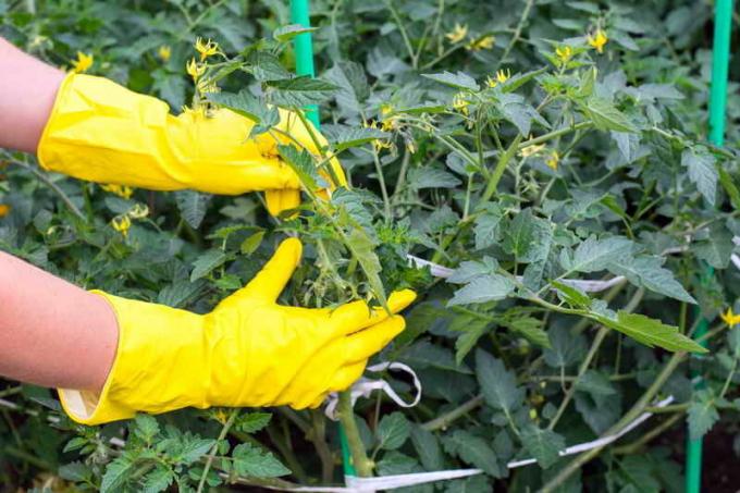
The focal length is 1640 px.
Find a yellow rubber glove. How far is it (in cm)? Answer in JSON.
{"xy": [235, 349], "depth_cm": 133.2}
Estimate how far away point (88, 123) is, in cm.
142.7
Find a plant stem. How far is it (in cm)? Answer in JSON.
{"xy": [354, 436], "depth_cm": 143.6}
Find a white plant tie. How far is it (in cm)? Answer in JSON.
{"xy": [375, 385], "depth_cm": 145.3}
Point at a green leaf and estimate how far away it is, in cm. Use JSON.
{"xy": [650, 332], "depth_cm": 127.2}
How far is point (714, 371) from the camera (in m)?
1.55
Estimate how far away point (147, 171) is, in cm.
143.5
